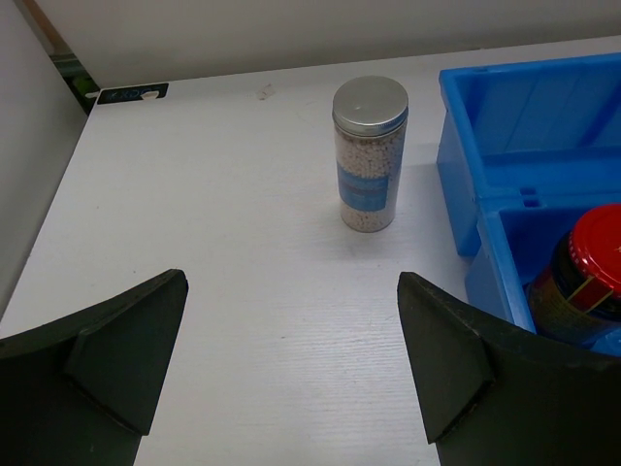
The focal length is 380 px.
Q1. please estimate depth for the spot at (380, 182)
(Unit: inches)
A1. 13.1 inches

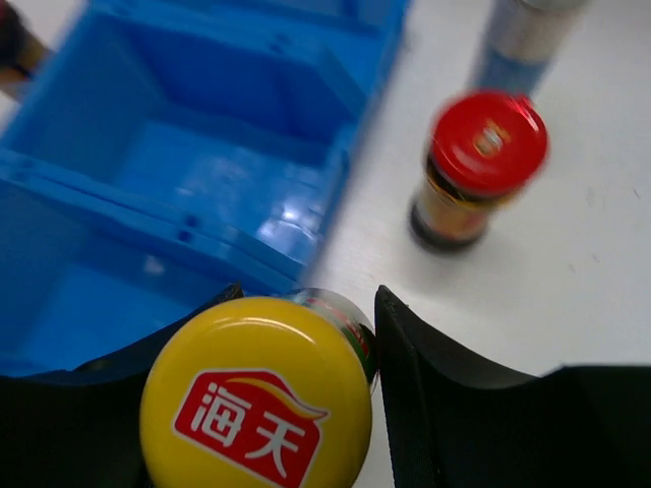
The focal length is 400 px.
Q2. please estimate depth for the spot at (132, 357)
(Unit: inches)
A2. 3.2 inches

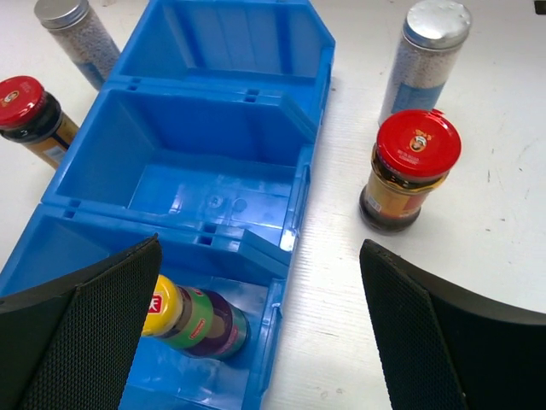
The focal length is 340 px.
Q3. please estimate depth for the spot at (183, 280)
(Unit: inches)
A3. 14.9 inches

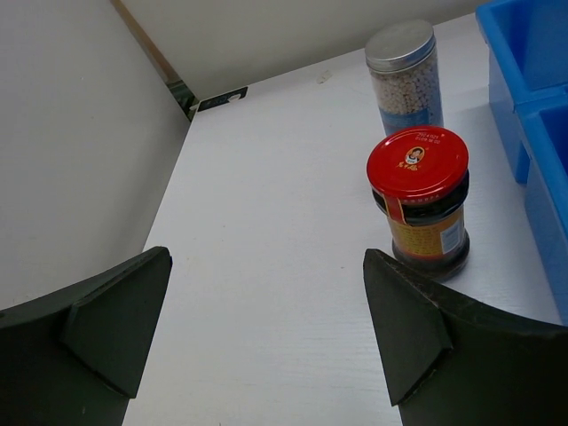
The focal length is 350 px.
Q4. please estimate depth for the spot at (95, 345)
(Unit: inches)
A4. 3.6 inches

